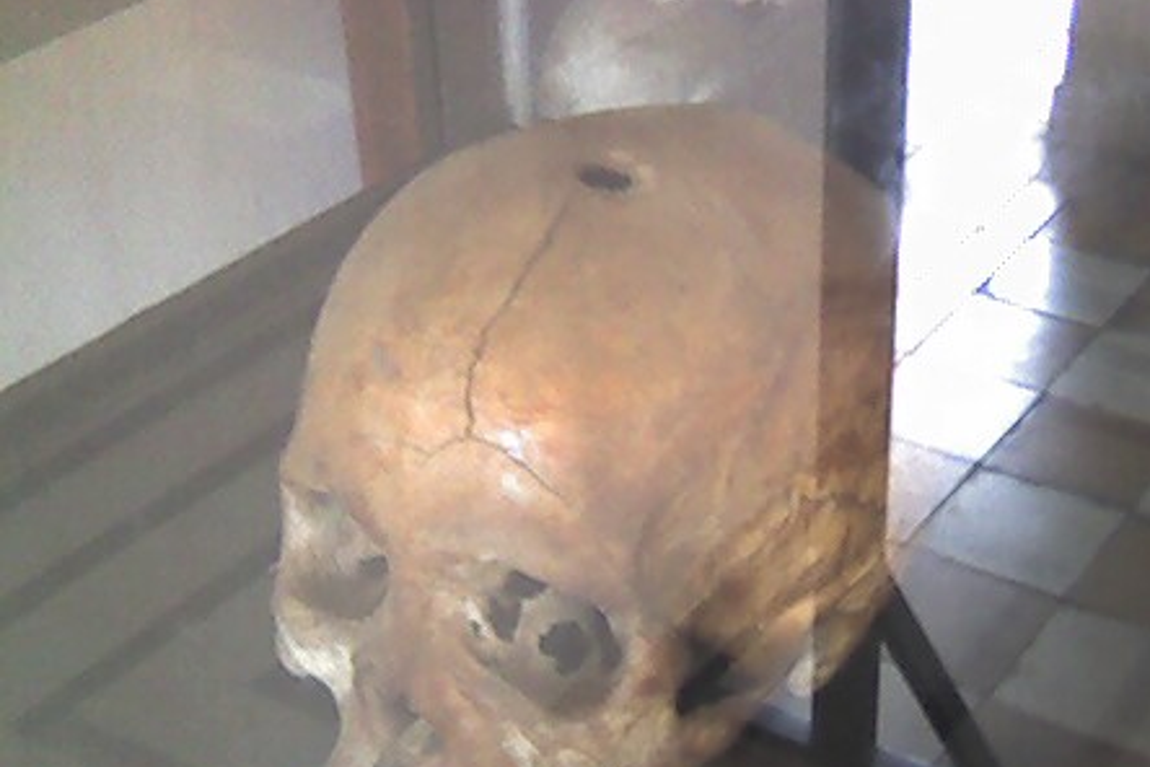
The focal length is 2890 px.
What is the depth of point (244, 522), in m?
0.821
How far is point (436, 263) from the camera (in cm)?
68.7
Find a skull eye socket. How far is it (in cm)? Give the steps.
Location: (542, 641)
Edge pixels: (477, 597), (609, 685)
Size in pixels = √((609 − 477)² + (685 − 597)²) = 159 px
True size ≈ 4.0 cm
Distance = focal length × true size / size in pixels = 2890 × 4.0 / 159 = 72.7 cm
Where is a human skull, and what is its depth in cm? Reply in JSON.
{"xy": [586, 470], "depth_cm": 67.9}
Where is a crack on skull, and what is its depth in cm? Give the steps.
Location: (503, 312)
Edge pixels: (467, 436), (565, 195)
Size in pixels = √((565 − 467)² + (436 − 195)²) = 260 px
True size ≈ 6.1 cm
Distance = focal length × true size / size in pixels = 2890 × 6.1 / 260 = 67.8 cm
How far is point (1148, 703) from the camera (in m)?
0.694
